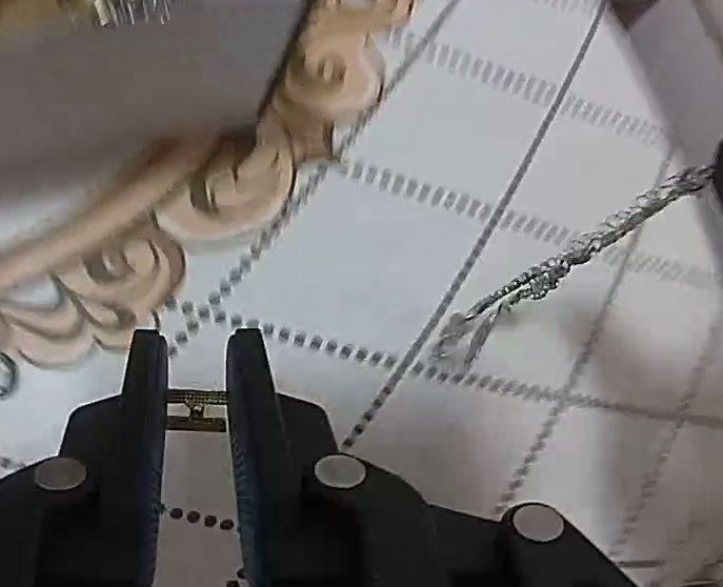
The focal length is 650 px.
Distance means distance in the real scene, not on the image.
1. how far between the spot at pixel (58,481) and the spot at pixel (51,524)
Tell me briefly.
About 7 millimeters apart.
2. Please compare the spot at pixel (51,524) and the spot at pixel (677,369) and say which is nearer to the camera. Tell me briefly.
The spot at pixel (51,524).
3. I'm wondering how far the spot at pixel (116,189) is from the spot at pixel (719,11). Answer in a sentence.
I get 755 millimeters.
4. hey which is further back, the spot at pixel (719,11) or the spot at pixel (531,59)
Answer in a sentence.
The spot at pixel (719,11) is further away.
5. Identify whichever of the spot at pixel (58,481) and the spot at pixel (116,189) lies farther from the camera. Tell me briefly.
The spot at pixel (116,189), I'd say.
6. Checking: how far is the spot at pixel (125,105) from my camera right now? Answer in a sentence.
The spot at pixel (125,105) sits about 152 millimeters away.
